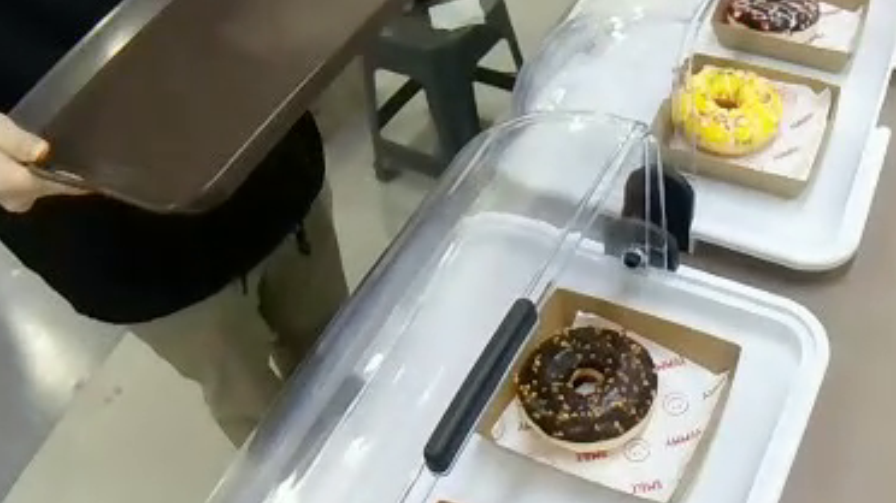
What sign is the paper at [649, 468]'s horizontal offset from centre if leftward counts as positive, positive or negative?
[A] negative
[B] positive

[A]

Which edge of the image, right or left, should be trimmed inward to remove the yellow donut at [728, 109] while keeping the chocolate donut at [588, 379]?
[A] left
[B] right

[B]

After mirroring the image left-to-right, is the chocolate donut at [588, 379] on the left or right side?
[A] right
[B] left

[B]

